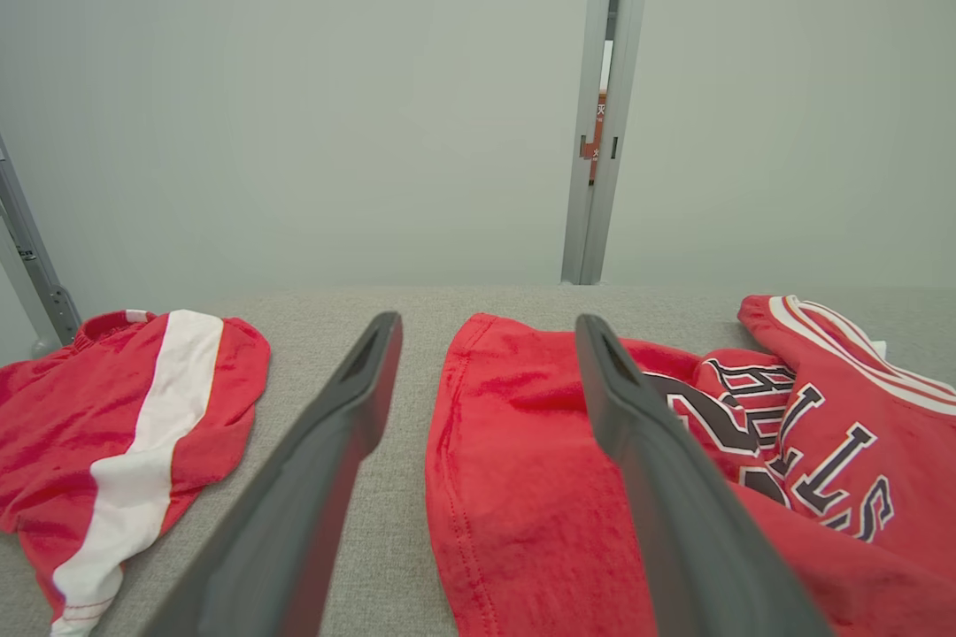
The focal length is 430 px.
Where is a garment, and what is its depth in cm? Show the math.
Position in the image: (79, 445)
Endpoints: (7, 532), (199, 314)
Size in the image = √((199 - 7)² + (532 - 314)²) = 290 px
Physical size ≈ 17.4 cm
Distance from the camera = focal length · physical size / size in the image = 430 · 17.4 / 290 = 25.8 cm
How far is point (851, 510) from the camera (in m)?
0.203
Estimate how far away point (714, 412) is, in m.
0.236
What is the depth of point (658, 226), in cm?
76.9
